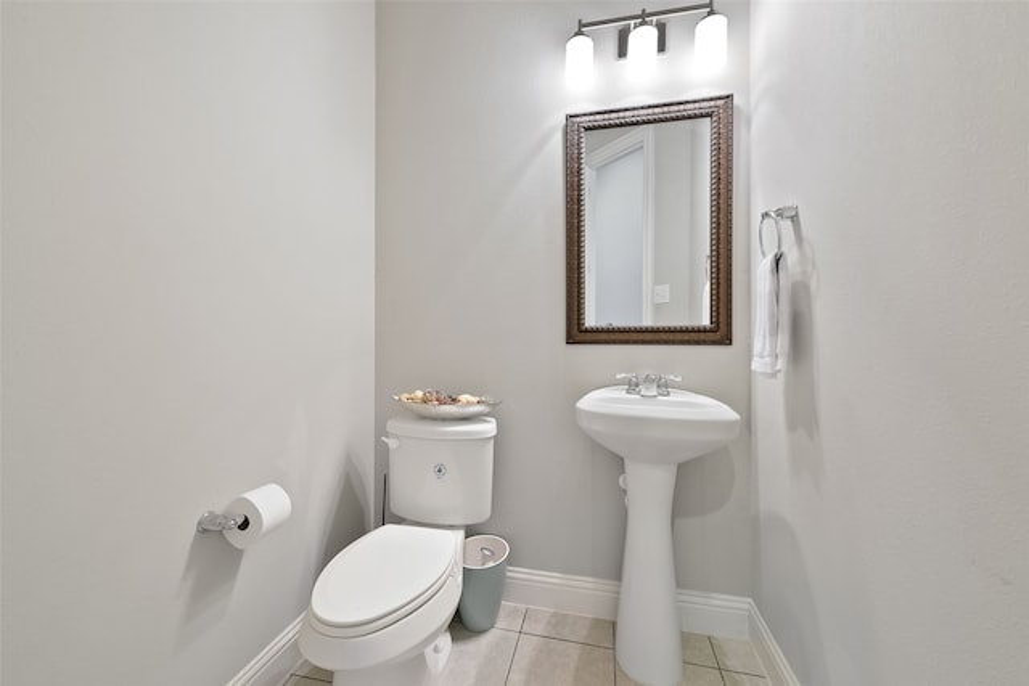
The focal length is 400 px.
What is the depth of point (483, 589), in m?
1.420
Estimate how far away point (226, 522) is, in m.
1.008
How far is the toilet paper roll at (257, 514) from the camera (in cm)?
102.3
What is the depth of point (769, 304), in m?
1.073
